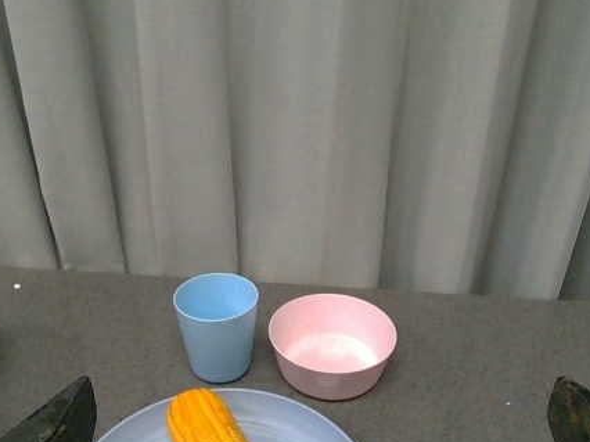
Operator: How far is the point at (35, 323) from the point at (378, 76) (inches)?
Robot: 17.7 inches
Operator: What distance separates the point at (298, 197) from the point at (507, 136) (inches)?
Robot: 9.3 inches
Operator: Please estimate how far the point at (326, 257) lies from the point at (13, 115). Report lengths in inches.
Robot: 15.2 inches
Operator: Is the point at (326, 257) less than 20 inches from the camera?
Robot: no
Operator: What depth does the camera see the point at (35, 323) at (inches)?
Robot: 23.1 inches
